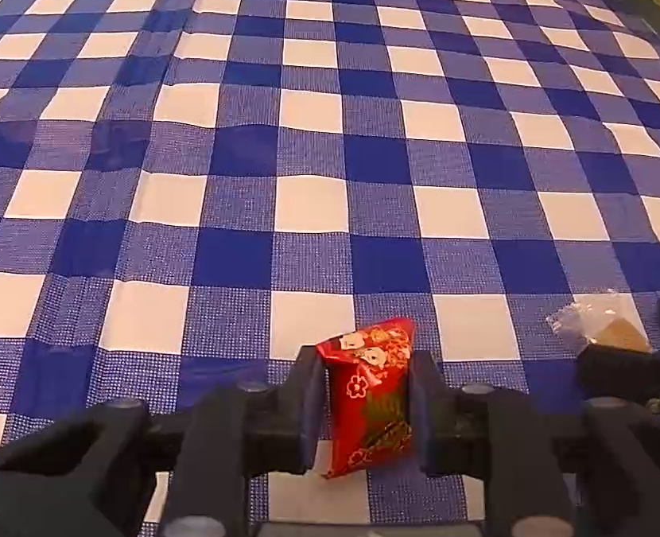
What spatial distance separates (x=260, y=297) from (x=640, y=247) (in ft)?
0.524

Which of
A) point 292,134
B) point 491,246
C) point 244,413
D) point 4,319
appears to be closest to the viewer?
point 244,413

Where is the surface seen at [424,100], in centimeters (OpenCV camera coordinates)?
(4.5, -8.1, 27.6)

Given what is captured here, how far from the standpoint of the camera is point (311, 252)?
0.212 m

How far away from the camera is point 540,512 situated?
0.211ft

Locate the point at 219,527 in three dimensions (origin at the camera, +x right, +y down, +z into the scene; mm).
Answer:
(-13, 30, 64)

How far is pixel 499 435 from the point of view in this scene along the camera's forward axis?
3.34 inches

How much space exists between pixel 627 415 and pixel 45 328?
170 millimetres

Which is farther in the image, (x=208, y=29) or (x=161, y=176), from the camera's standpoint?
(x=208, y=29)

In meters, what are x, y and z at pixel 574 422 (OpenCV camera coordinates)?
(0.041, 0.027, 0.092)

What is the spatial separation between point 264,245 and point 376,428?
9.0 cm

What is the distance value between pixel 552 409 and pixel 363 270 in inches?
3.18

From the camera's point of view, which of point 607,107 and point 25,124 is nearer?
point 25,124

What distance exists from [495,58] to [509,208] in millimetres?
122

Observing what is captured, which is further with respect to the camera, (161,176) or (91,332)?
(161,176)

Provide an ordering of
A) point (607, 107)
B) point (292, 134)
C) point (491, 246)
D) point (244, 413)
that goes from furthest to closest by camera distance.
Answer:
point (607, 107) > point (292, 134) > point (491, 246) > point (244, 413)

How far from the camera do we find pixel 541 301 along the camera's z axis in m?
0.208

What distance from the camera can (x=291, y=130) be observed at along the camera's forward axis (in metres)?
0.251

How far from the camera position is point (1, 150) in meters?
0.227

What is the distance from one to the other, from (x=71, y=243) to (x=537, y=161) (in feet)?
0.656

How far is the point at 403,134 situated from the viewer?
0.258 meters

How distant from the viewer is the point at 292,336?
19.0cm

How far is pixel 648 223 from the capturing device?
0.239 metres
